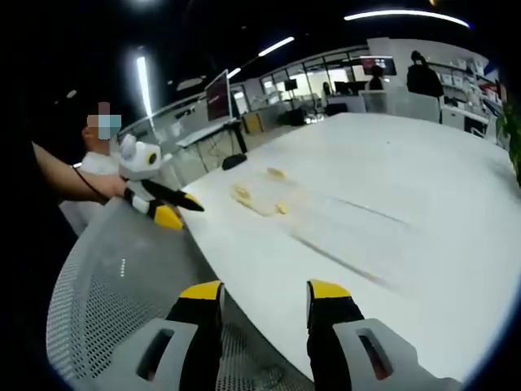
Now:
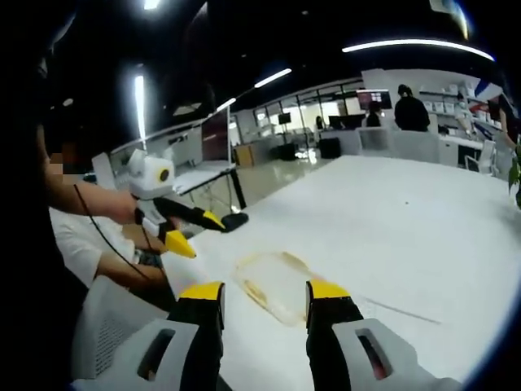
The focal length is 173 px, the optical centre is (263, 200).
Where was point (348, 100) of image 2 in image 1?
[355, 67]
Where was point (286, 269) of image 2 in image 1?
[270, 183]
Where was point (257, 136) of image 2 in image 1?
[265, 103]
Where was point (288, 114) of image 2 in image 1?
[294, 80]
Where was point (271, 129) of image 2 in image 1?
[278, 95]
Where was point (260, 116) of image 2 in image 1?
[266, 84]
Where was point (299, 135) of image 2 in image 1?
[307, 101]
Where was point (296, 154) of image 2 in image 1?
[305, 120]
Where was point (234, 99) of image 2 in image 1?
[239, 69]
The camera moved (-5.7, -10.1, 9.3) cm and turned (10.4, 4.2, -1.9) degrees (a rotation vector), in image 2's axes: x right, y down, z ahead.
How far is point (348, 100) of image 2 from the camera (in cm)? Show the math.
Match in image 1: (355, 67)
Lens distortion: too large to triangulate
Depth by eye ≈ 446.3 cm
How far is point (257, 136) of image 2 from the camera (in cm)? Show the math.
Match in image 1: (265, 103)
Lens distortion: too large to triangulate
Depth by eye ≈ 539.3 cm
